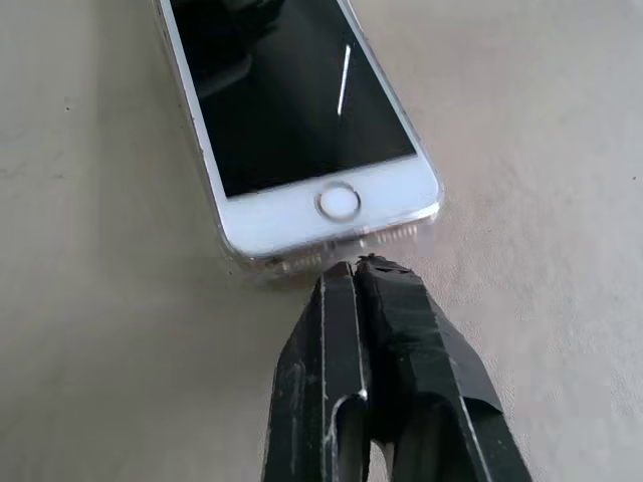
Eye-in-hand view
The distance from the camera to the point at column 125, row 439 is 0.088 m.
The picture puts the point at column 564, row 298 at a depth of 0.115 m.
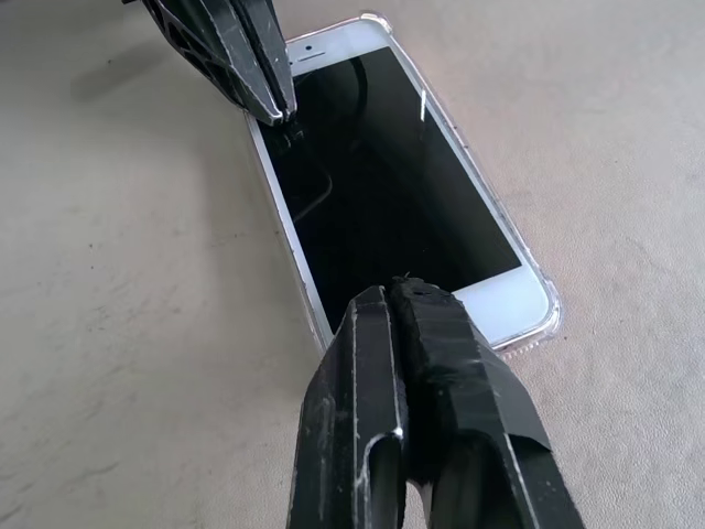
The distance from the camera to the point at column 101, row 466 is 0.102 m.
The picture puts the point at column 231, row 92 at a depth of 0.122 m.
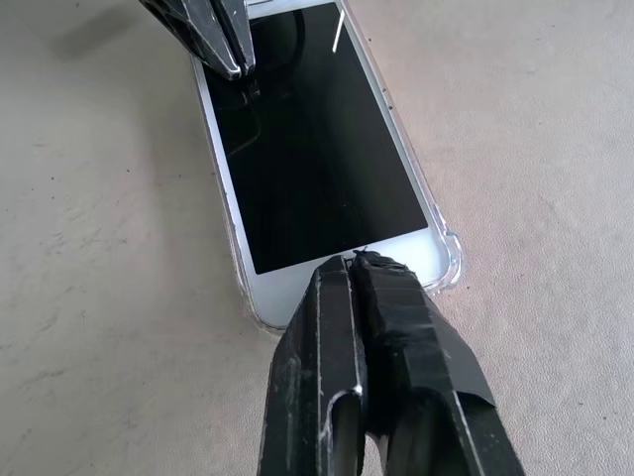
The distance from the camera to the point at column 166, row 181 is 0.120 m.
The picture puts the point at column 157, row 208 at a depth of 0.118 m.
